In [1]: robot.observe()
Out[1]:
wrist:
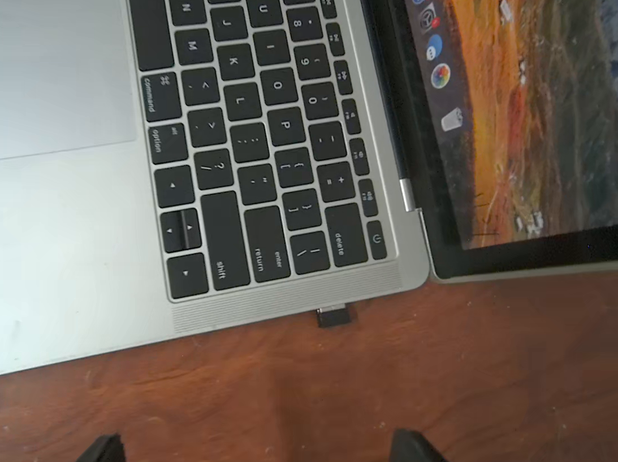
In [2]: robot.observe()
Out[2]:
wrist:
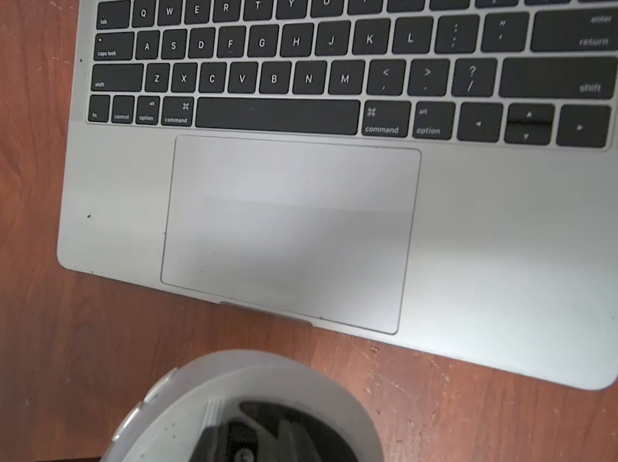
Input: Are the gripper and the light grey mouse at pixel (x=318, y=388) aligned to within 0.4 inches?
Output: No
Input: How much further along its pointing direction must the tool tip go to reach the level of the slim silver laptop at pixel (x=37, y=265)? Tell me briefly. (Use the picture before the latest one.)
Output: 3.1 inches or so.
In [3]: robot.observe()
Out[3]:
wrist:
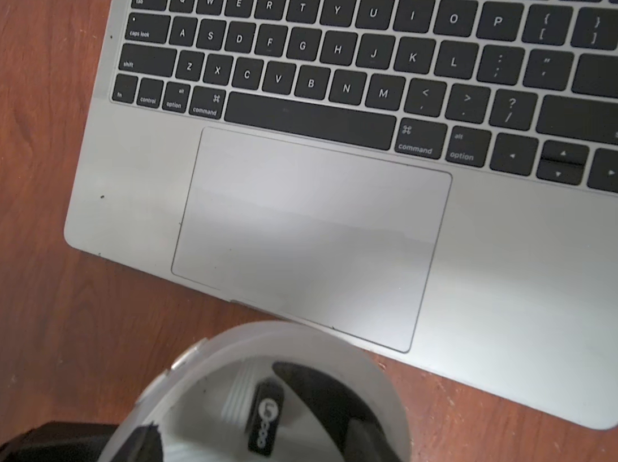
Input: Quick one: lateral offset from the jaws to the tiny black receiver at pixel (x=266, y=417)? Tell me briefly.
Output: Looks like 0.1 inches right.
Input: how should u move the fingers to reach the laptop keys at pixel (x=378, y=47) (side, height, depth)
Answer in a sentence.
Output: Shift 2.4 inches right, 3.1 inches up and 6.1 inches forward.
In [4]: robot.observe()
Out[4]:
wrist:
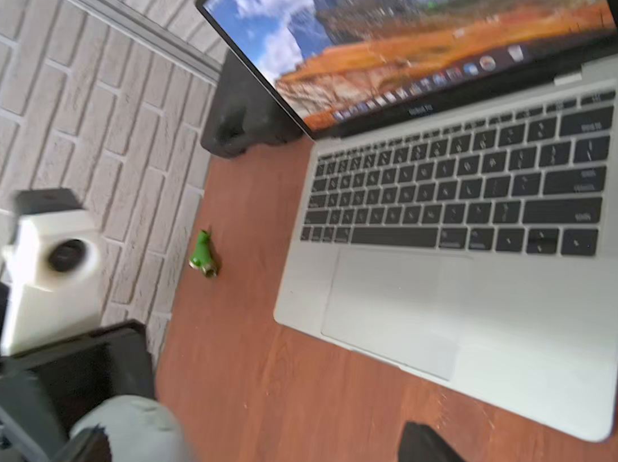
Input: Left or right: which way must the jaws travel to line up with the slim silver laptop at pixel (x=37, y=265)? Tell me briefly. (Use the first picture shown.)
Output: left
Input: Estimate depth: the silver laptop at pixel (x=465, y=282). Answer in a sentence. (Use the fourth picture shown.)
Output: That's 10.8 inches.
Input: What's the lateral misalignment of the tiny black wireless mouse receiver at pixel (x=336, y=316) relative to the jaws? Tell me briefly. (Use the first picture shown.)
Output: About 1.4 inches right.
